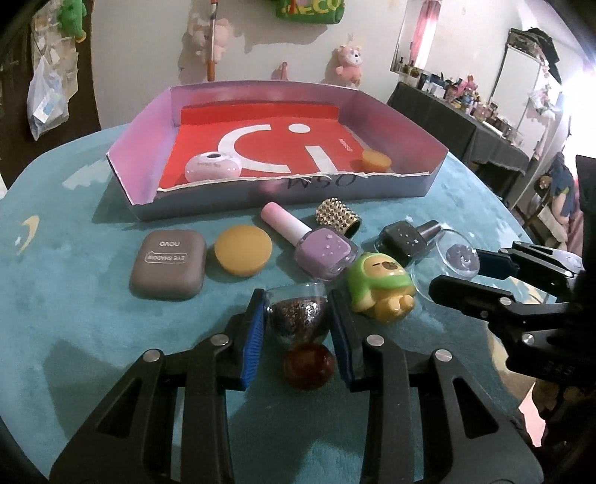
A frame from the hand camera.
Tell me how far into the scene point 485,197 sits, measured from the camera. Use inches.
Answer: 11.7 inches or so.
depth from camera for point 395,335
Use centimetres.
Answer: Somewhere near 13.2 centimetres.
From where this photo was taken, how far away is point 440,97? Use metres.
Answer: 1.153 metres, roughly.
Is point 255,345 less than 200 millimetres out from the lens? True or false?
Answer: true
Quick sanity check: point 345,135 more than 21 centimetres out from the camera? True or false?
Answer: true
